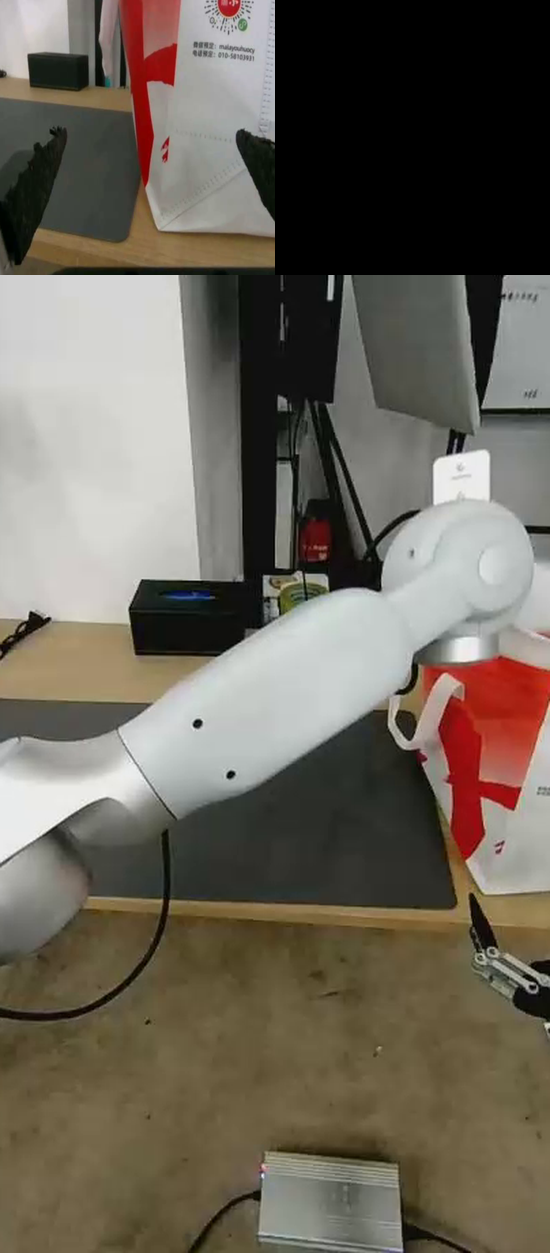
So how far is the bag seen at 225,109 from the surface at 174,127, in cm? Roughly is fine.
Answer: 5
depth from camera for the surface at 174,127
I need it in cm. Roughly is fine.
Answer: 22
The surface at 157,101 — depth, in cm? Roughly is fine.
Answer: 22
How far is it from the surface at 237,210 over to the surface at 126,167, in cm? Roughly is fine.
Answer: 19
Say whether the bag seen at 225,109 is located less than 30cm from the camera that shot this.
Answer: Yep
